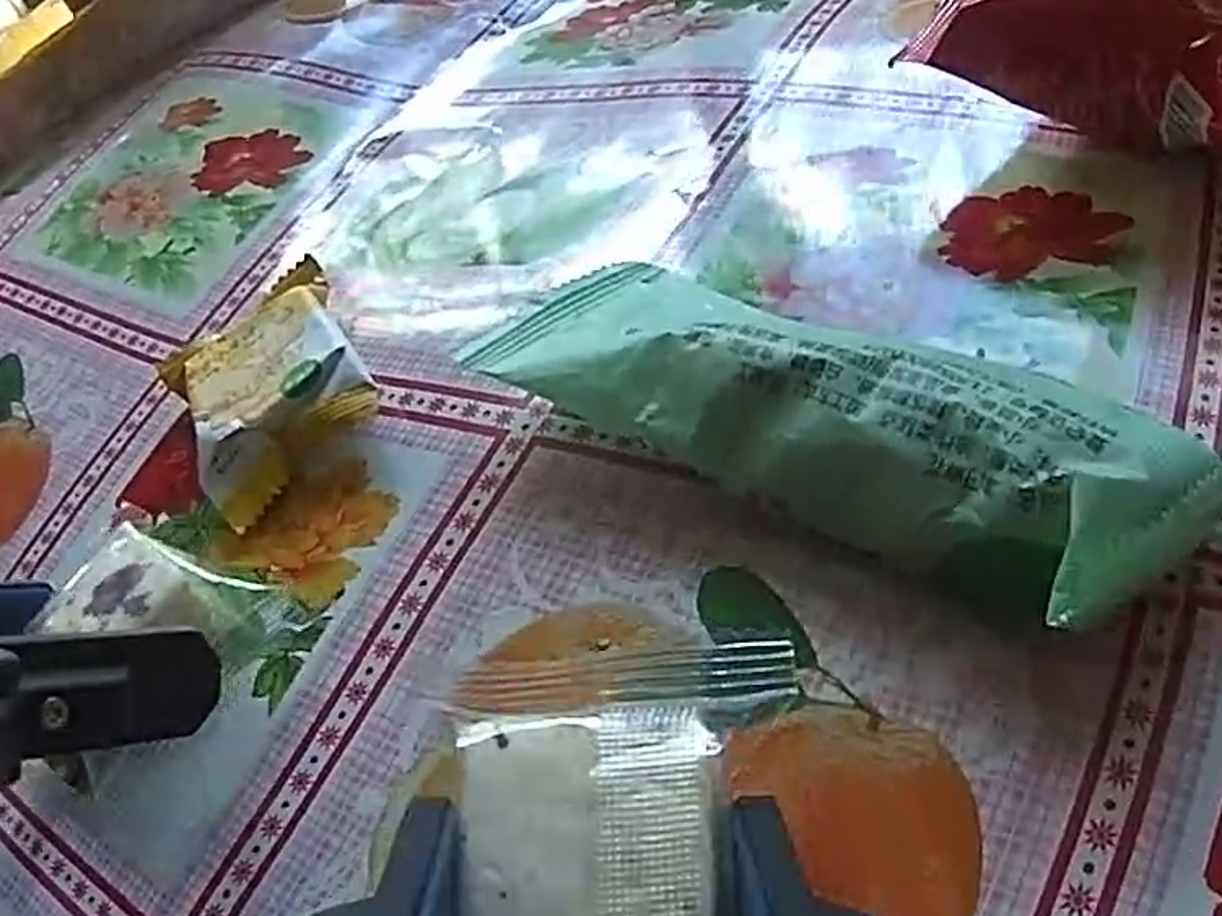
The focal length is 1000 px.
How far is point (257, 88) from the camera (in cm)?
31.8
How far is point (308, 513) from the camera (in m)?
0.206
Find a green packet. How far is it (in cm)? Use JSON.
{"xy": [1024, 493], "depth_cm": 12.0}
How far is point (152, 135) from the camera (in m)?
0.315
